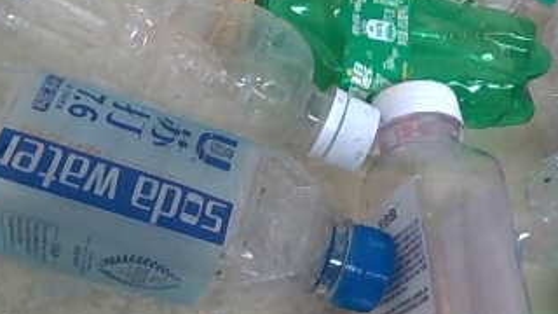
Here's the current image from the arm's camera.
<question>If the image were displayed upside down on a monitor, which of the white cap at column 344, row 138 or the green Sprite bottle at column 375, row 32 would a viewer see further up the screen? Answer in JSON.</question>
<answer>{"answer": "the white cap"}</answer>
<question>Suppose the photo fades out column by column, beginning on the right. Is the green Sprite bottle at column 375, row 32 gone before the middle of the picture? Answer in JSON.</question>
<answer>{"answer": "yes"}</answer>
